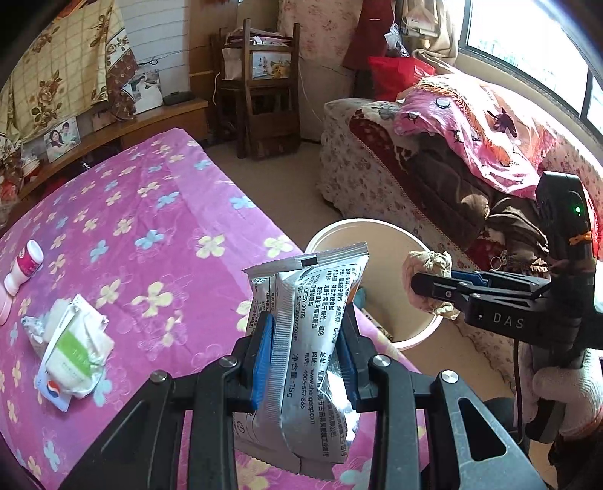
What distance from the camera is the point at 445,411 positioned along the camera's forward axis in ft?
0.16

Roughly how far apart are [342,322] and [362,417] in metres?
0.12

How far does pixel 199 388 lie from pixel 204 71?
1.79 metres

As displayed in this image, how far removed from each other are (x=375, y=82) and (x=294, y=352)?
1092mm

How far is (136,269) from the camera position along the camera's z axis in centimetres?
23.2

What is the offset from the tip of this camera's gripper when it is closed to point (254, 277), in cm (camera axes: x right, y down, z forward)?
(-2.7, -2.4, 0.3)

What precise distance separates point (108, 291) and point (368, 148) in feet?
2.39

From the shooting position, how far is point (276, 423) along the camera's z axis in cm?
7.6

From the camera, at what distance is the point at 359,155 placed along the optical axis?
728mm

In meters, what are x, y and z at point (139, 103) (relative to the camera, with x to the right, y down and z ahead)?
(-1.022, -0.986, 0.942)

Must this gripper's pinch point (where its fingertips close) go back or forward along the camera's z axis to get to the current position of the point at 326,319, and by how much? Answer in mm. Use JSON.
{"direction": "back", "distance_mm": 31}

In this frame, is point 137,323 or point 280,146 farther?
point 280,146

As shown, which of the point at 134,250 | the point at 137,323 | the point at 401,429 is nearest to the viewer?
the point at 401,429

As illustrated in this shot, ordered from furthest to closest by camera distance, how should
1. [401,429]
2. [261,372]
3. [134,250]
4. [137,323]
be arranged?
[134,250] > [137,323] > [261,372] > [401,429]

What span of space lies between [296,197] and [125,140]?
103.7cm

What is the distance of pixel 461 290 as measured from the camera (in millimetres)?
130

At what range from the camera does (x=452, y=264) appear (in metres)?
0.58

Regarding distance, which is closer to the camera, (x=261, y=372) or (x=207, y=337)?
(x=261, y=372)

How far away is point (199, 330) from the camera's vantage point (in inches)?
7.75

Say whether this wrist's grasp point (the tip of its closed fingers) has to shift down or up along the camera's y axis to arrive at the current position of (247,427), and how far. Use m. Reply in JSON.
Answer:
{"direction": "down", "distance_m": 0.040}

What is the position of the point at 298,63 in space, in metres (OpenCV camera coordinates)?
(-0.017, -1.213, 1.052)

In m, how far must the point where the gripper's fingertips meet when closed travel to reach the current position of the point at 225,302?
0.12

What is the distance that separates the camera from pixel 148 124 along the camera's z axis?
0.92 m

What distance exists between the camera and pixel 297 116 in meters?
1.28

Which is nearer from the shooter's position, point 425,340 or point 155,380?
point 155,380

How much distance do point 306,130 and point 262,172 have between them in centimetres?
53.8

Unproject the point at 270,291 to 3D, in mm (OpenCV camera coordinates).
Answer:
(-16, 17, 121)
